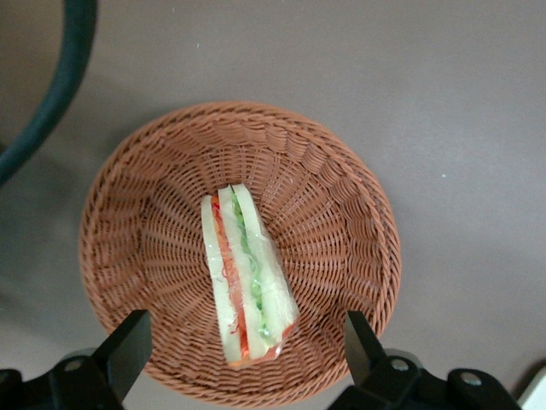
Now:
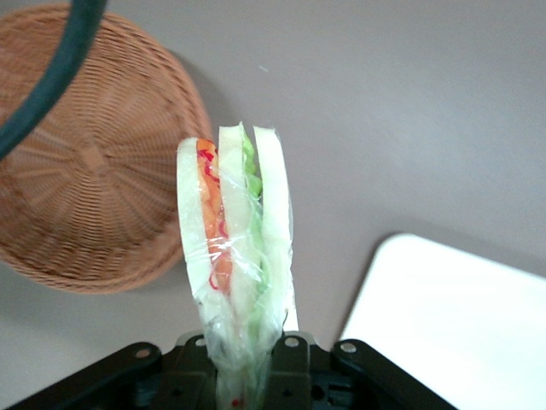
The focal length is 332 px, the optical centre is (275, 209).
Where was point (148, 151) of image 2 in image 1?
[304, 254]
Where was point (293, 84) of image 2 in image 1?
[474, 195]
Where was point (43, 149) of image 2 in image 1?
[184, 239]
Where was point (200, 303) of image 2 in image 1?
moved
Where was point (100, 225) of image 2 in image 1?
hidden
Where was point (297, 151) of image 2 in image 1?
[465, 265]
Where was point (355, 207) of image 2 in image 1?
[519, 327]
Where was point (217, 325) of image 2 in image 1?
moved
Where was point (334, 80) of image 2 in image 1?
[523, 195]
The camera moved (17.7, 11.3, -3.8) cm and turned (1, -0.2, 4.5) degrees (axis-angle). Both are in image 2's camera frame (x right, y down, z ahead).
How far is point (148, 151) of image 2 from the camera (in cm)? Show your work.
Same point in image 1: (304, 254)
Lens distortion: small
Corrected for the turn = (304, 254) rotated by (-1, 0.2, -4.5) degrees = (309, 257)
Shift in x = 309 − 148 = 161 px
Pixels from centre = 309 − 275 = 34 px
Depth = (focal length × move right − pixels from centre × move ahead) ÷ shift = (332 × 17.7 − 34 × (-3.8)) ÷ 161 = (5876.4 − (-129.2)) ÷ 161 = 6005.6 ÷ 161 = 37.3 cm
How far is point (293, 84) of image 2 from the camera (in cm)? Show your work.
Same point in image 1: (474, 195)
Lens distortion: small
Corrected for the turn = (474, 195) rotated by (-1, 0.2, -4.5) degrees = (474, 185)
Shift in x = 474 − 293 = 181 px
Pixels from centre = 474 − 275 = 199 px
Depth = (focal length × move right − pixels from centre × move ahead) ÷ shift = (332 × 17.7 − 199 × (-3.8)) ÷ 181 = (5876.4 − (-756.2)) ÷ 181 = 6632.6 ÷ 181 = 36.6 cm
